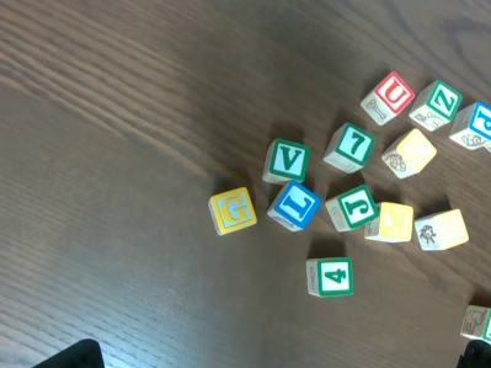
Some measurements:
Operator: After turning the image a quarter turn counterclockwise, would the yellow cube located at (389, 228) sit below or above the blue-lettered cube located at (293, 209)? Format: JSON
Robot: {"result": "above"}
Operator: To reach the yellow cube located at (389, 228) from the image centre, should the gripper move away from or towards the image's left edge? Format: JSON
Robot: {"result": "away from"}
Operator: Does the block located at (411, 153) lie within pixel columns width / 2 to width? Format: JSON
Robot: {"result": "yes"}
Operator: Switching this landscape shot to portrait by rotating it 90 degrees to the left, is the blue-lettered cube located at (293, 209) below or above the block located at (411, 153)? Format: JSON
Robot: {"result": "below"}
